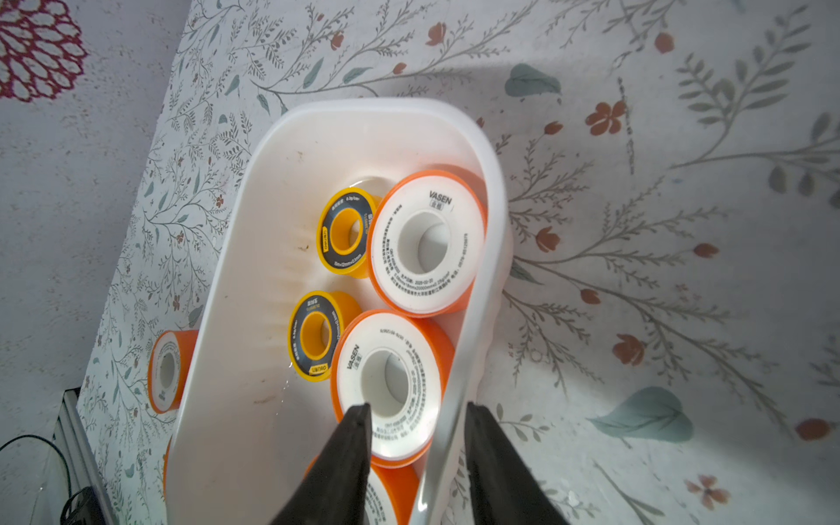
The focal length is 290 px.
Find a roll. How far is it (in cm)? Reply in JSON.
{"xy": [430, 219], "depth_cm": 16.1}
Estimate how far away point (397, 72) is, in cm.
21.8
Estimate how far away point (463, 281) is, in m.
0.139
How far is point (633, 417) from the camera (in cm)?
12.2
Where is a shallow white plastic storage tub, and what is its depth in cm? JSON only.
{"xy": [255, 423], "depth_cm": 21.3}
